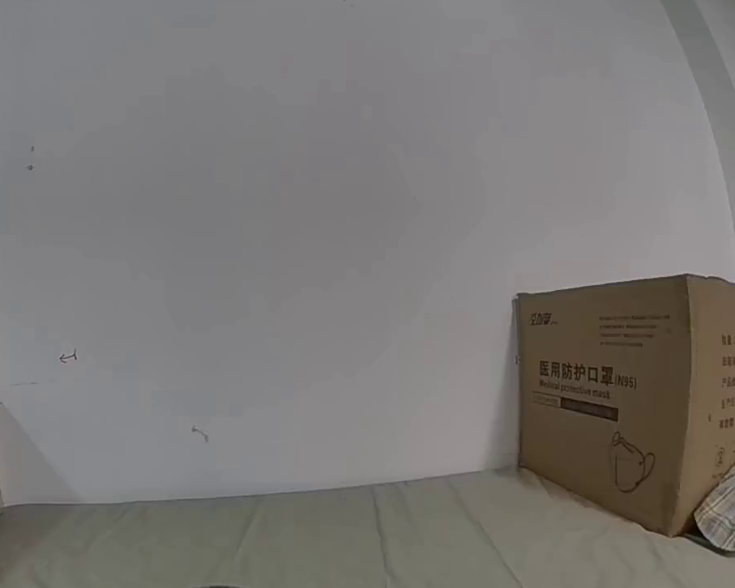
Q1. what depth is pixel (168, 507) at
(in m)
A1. 0.930 m.

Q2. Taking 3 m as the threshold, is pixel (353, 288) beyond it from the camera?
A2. No.

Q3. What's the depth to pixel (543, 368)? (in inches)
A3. 48.5 in.

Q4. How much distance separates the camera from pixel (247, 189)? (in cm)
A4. 115.4 cm.

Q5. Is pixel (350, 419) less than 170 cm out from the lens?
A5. Yes.

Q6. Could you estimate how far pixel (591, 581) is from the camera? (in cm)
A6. 60.4 cm.

